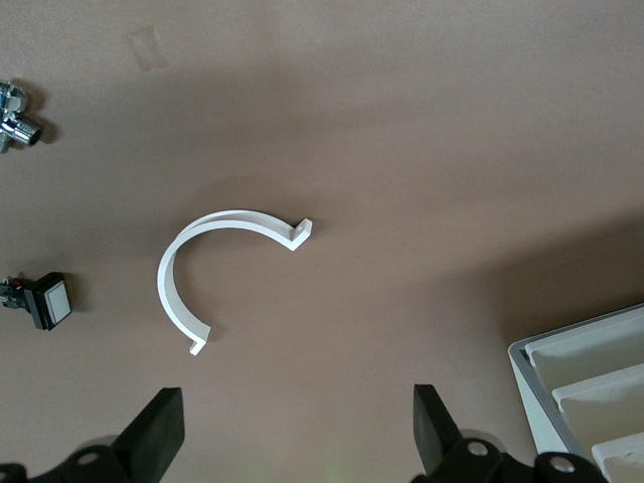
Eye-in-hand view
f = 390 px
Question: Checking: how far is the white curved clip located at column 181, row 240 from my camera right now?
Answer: It's roughly 14.3 inches from the lens.

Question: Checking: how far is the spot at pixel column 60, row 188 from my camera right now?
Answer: It's roughly 13.8 inches from the lens.

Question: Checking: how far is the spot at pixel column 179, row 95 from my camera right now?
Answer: It's roughly 12.4 inches from the lens.

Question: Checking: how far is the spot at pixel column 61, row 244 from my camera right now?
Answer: It's roughly 14.9 inches from the lens.

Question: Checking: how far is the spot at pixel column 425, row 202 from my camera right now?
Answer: It's roughly 14.4 inches from the lens.

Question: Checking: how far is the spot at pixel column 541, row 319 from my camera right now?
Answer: It's roughly 17.2 inches from the lens.

